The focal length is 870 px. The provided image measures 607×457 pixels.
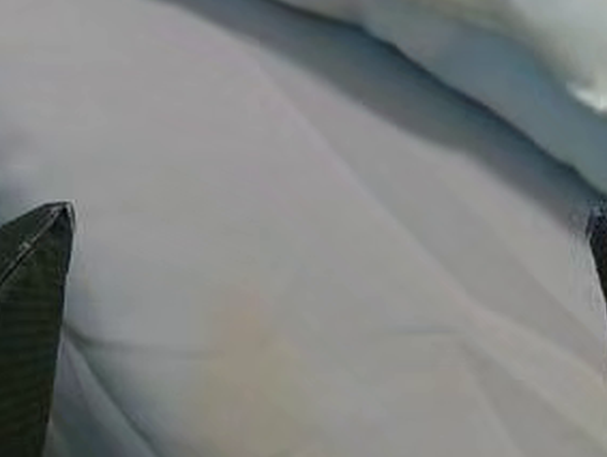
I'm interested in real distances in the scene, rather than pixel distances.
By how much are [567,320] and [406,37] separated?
0.062 metres

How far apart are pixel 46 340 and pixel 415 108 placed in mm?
105

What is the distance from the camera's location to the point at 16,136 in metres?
0.193

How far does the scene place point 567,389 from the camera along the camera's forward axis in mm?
156

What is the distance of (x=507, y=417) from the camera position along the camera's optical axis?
0.155m

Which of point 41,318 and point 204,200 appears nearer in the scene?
point 41,318

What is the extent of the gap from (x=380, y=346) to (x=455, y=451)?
0.022 m

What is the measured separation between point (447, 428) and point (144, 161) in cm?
8.1

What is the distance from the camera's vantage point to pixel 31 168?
7.44 inches

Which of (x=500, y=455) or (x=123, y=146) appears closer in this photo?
(x=500, y=455)

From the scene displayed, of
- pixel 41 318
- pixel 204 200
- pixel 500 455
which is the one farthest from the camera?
pixel 204 200

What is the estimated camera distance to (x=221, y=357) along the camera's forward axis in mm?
165

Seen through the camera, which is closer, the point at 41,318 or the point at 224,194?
the point at 41,318

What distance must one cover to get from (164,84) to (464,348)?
8.7 centimetres

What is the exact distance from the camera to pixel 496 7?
0.539ft

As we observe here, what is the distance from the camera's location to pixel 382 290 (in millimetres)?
168

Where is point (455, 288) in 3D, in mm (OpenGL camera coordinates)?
(28, -11, -166)

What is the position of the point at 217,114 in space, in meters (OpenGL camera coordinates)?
(-0.019, 0.024, -0.189)

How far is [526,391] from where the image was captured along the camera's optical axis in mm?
157

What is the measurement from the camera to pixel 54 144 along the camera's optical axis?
0.626ft

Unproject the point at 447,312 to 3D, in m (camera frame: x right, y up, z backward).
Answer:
(0.026, -0.015, -0.164)

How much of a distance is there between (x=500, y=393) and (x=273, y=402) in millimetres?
39

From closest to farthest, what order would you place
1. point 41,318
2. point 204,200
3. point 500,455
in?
point 41,318
point 500,455
point 204,200
